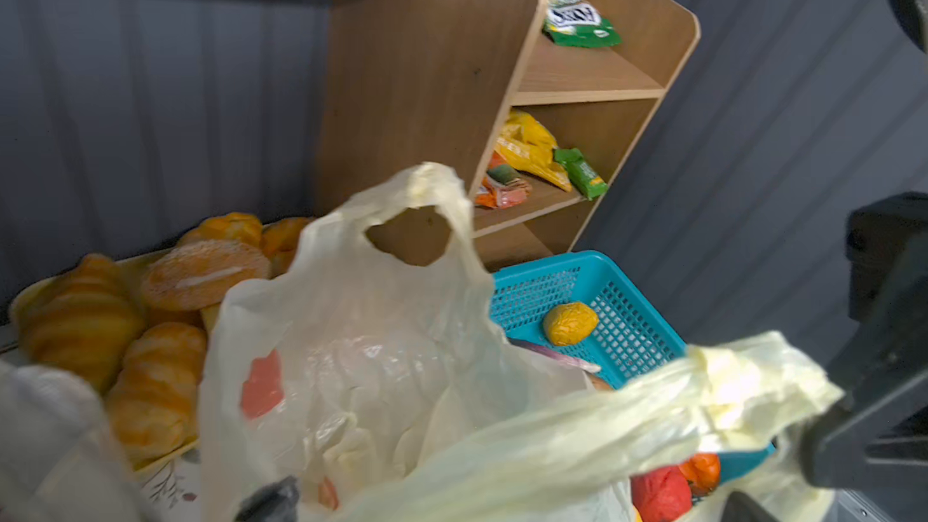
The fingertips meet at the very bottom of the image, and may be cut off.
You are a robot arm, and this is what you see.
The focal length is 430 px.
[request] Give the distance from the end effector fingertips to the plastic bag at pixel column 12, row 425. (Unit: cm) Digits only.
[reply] 21.4
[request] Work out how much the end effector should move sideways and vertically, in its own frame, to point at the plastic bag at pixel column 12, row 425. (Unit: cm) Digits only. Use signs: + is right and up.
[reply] (-19.8, -4.1)
